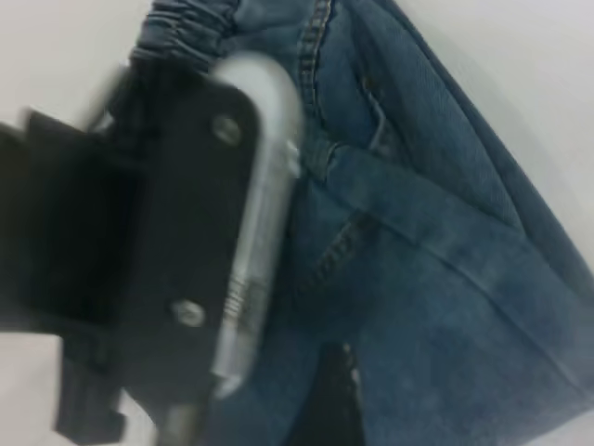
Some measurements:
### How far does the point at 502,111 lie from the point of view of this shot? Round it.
25 cm

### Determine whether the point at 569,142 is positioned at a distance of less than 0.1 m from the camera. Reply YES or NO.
NO

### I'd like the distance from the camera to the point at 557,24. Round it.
25 cm

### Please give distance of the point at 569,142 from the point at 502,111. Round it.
3 cm

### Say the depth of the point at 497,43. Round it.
26 cm

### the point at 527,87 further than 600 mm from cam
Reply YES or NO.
NO

